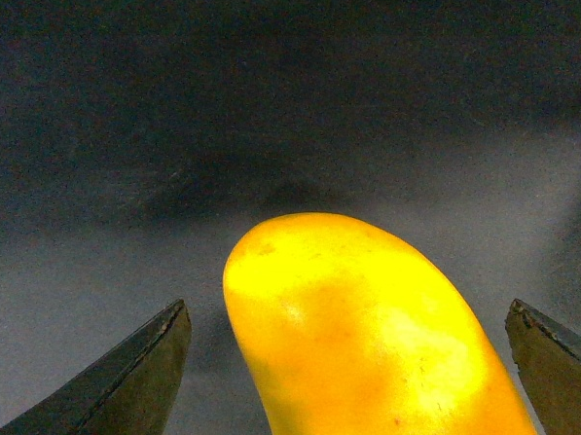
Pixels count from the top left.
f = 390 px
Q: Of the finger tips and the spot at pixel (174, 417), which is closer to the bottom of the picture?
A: The spot at pixel (174, 417).
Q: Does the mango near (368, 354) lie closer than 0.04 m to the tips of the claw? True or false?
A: True.
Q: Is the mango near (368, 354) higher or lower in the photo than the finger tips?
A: Lower.
